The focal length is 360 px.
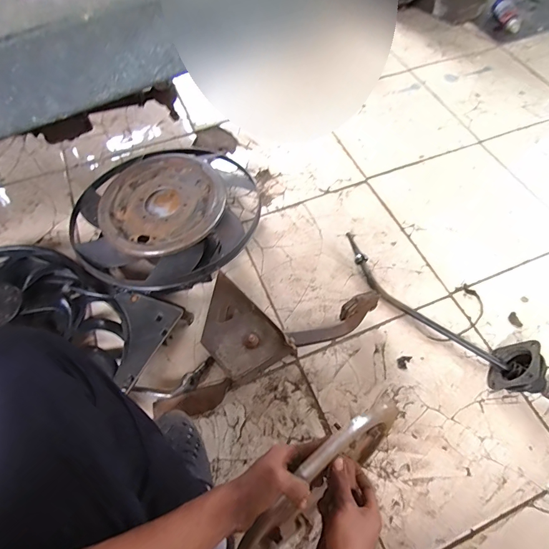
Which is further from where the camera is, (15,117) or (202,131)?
(202,131)

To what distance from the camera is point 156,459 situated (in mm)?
526

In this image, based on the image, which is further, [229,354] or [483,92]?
[483,92]

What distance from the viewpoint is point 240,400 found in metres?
0.739

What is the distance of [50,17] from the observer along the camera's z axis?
0.373 metres

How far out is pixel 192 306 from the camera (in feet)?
2.729

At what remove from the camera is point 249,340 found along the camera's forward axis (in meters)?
0.714

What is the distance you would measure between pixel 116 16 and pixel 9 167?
83.1 cm

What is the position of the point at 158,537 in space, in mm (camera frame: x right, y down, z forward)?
(-118, 267, 369)

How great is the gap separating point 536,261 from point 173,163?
913mm

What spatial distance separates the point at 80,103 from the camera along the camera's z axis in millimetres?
444

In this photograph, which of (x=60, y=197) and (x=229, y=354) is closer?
(x=229, y=354)

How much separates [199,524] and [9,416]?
222 mm

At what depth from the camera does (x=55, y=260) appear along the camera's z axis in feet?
2.751

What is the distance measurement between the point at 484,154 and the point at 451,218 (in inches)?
10.18

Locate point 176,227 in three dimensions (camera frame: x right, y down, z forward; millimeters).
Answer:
(-220, -105, 811)

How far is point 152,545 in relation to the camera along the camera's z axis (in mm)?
364

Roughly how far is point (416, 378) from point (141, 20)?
0.760 m

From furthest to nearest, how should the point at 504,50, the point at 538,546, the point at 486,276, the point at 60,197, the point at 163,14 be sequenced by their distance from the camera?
the point at 504,50 → the point at 60,197 → the point at 486,276 → the point at 538,546 → the point at 163,14

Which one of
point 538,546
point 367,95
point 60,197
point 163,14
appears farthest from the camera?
point 367,95

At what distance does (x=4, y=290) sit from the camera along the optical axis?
28.46 inches

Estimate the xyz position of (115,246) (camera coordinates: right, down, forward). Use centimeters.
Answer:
(-34.9, -6.1, 79.5)

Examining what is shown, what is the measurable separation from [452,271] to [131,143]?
974 millimetres
